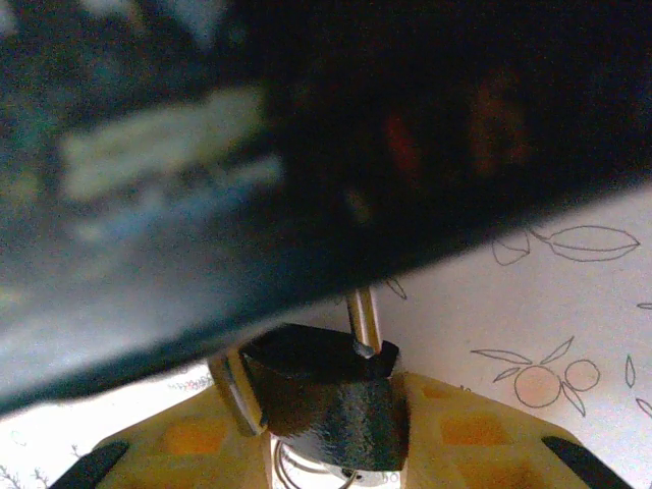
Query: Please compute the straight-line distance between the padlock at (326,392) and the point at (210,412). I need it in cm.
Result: About 2.2 centimetres apart.
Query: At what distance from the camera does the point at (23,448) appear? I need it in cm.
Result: The point at (23,448) sits about 9.8 centimetres away.
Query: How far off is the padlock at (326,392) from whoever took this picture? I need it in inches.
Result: The padlock at (326,392) sits about 2.9 inches away.
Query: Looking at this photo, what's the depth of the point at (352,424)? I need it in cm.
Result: Roughly 7.5 centimetres from the viewpoint.
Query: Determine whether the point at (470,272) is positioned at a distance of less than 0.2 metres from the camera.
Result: yes
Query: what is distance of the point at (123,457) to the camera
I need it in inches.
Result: The point at (123,457) sits about 2.4 inches away.
